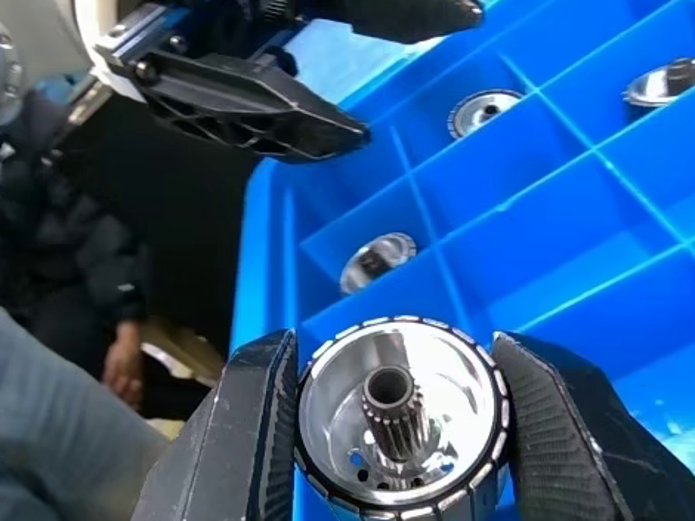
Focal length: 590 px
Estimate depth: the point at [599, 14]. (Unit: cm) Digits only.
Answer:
23
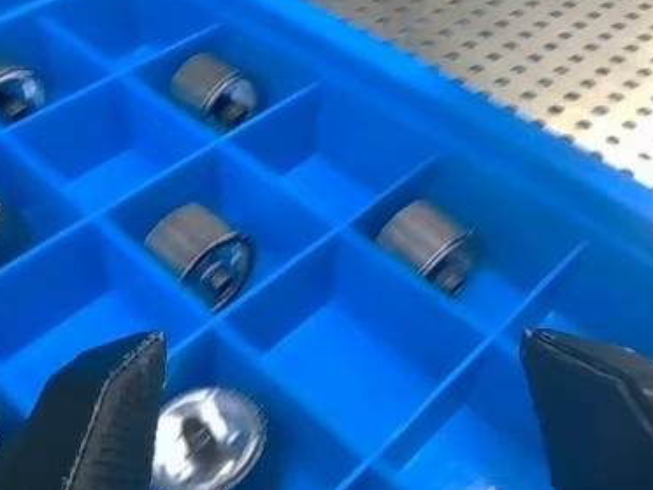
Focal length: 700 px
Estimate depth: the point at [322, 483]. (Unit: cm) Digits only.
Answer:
19
